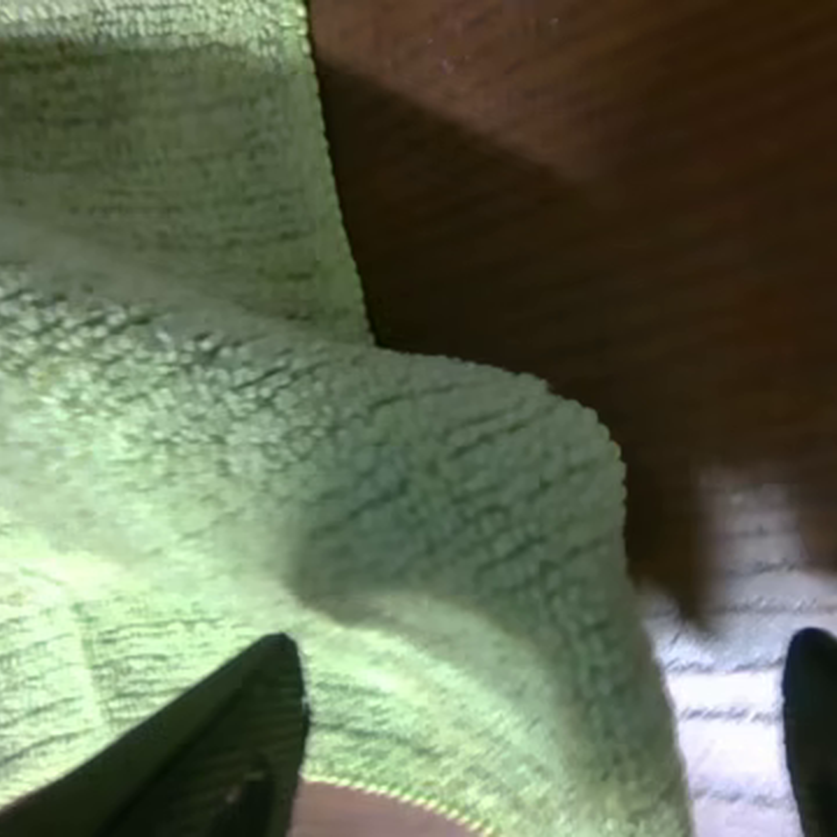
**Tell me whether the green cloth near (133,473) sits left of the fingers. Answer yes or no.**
Yes

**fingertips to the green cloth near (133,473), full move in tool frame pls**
Left 4.8 cm, then up 2.7 cm, then forward 0.7 cm

